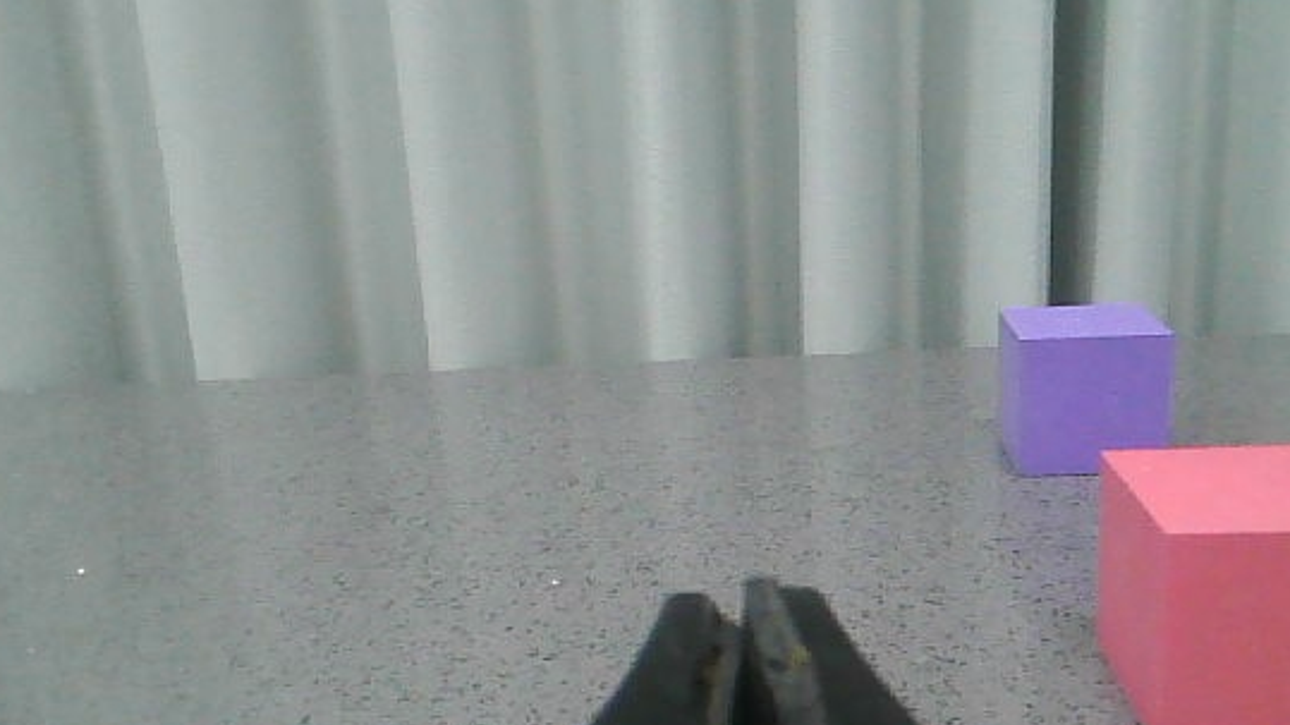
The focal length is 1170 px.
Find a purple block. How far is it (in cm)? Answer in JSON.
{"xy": [1087, 384], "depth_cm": 47.8}
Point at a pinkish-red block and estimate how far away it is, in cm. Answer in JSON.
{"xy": [1262, 594], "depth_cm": 28.4}
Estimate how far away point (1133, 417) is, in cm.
48.1
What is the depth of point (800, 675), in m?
0.10
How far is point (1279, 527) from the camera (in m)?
0.28
